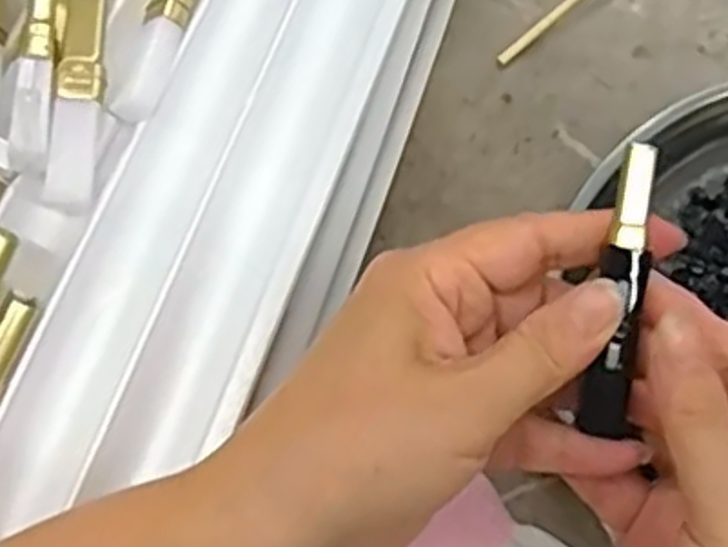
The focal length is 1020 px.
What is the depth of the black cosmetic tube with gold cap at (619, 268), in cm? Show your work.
Edges: (633, 141), (601, 439)
Physical span ≈ 8.4 cm
Span in pixels = √((633 - 601)² + (439 - 141)²) = 300 px
Depth = focal length · physical span / span in pixels = 1020 · 8.4 / 300 = 28.6 cm
